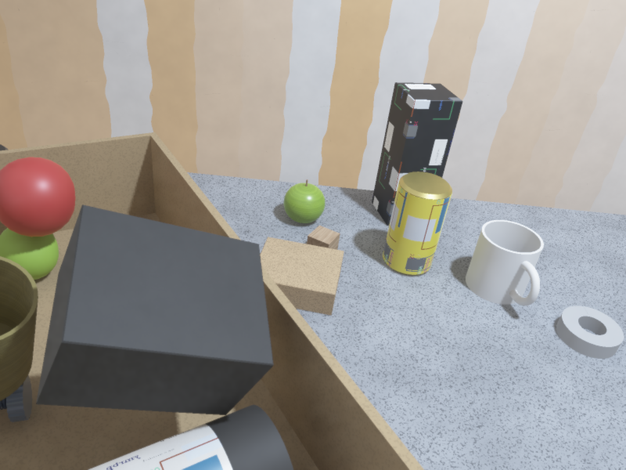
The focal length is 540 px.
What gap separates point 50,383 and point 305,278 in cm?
33.4

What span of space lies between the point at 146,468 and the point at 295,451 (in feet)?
0.515

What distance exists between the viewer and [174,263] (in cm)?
37.5

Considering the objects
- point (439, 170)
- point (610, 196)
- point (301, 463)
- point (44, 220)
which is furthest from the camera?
point (610, 196)

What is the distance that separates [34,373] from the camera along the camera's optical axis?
1.685 ft

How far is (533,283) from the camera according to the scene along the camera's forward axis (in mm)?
627

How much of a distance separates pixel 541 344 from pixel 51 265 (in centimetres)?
56.5

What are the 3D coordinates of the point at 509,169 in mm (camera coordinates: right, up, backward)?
(396, 132, -1099)

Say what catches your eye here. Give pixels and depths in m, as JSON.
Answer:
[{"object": "box", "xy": [415, 138], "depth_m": 0.733}, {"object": "can", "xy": [416, 222], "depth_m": 0.663}]

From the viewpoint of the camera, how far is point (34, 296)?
0.416 m

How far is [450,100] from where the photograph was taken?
28.11 inches

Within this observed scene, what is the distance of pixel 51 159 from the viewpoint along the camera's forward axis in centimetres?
64.9

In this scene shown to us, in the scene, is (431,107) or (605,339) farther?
(431,107)

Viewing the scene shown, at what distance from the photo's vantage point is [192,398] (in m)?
0.383

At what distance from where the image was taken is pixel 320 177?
1.110m

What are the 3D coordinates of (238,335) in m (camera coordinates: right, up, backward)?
(-0.050, -0.067, -0.364)

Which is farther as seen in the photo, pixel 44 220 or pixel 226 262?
pixel 44 220

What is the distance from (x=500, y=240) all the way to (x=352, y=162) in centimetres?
43.9
